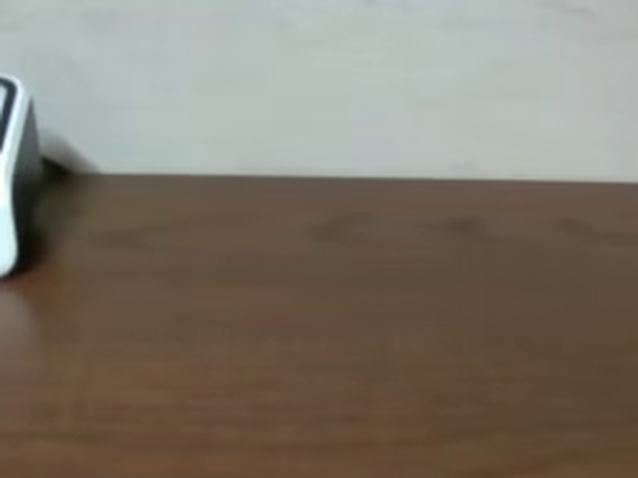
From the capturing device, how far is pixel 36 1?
552mm

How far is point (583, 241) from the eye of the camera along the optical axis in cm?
51.6

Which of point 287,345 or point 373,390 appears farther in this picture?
point 287,345

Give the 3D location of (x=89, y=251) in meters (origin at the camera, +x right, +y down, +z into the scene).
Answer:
(-0.138, 0.008, 0.502)

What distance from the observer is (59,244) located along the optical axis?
512mm

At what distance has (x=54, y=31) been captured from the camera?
0.562 meters

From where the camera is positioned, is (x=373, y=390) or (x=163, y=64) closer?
(x=373, y=390)

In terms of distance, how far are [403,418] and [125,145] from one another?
327mm

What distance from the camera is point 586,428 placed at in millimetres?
356

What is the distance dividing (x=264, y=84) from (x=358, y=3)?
83 millimetres

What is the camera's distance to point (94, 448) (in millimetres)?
346

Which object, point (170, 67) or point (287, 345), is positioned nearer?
point (287, 345)

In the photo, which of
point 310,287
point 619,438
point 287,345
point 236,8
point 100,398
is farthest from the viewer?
point 236,8

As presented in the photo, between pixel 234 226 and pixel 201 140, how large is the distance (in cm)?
9.2

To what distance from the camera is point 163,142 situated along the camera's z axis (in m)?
0.595

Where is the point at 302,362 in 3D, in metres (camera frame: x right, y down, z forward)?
(-0.008, 0.061, 0.401)

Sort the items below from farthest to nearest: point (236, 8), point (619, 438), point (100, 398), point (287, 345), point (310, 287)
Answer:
point (236, 8) → point (310, 287) → point (287, 345) → point (100, 398) → point (619, 438)

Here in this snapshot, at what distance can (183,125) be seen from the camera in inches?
23.18

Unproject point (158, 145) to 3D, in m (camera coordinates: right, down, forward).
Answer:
(-0.114, -0.066, 0.596)

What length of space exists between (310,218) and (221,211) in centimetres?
6.0

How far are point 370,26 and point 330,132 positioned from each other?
0.078 meters

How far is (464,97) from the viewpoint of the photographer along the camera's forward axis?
576 mm

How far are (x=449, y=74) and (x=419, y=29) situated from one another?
0.038m
